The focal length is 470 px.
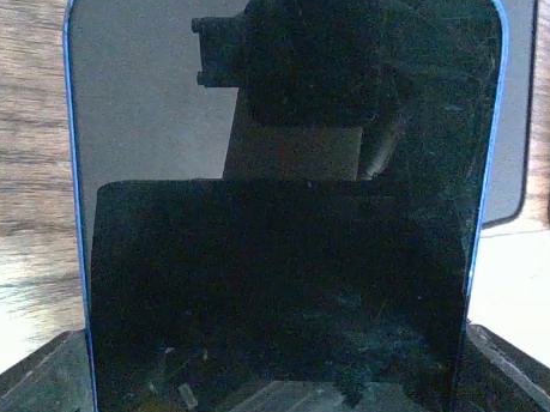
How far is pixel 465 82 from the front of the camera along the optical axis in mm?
74

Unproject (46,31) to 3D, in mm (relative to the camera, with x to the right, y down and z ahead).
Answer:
(-62, -47, 123)

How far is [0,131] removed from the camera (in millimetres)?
120

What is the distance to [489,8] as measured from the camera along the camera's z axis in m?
0.070

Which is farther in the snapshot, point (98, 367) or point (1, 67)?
point (1, 67)

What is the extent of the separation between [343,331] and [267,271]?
18 mm

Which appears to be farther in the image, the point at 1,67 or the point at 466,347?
the point at 1,67

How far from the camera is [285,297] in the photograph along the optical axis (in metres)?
0.085

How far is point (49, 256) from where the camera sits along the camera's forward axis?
0.435 ft

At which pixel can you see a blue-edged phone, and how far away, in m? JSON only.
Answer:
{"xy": [283, 194], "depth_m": 0.079}

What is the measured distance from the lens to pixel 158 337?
8.7cm

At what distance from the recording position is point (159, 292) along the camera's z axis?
8.5 centimetres

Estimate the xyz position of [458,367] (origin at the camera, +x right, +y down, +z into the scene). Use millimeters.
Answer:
(35, 31, 91)

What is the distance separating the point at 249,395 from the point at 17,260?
3.07 inches

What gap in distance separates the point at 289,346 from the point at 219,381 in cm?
1.5

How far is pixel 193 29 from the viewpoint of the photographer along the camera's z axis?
0.071 m

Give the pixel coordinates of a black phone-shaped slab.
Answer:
[502,73]

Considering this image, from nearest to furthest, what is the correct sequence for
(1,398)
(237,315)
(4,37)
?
(1,398)
(237,315)
(4,37)
